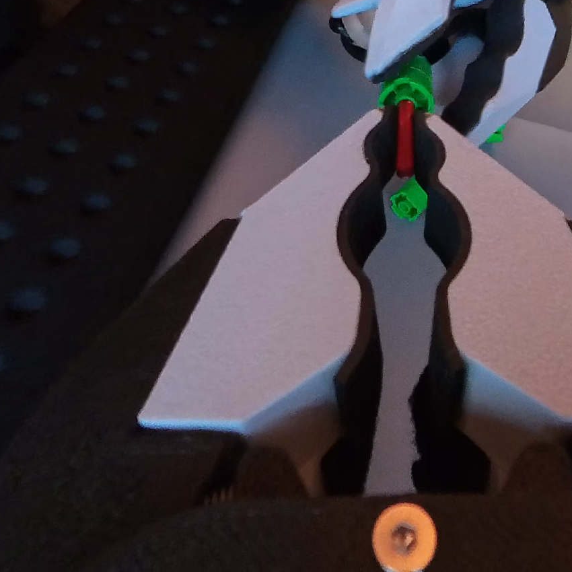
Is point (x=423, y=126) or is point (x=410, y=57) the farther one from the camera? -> I'd go with point (x=410, y=57).
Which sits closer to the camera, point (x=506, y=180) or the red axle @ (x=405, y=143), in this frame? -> It's point (x=506, y=180).
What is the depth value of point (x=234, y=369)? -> Roughly 3.1 inches.
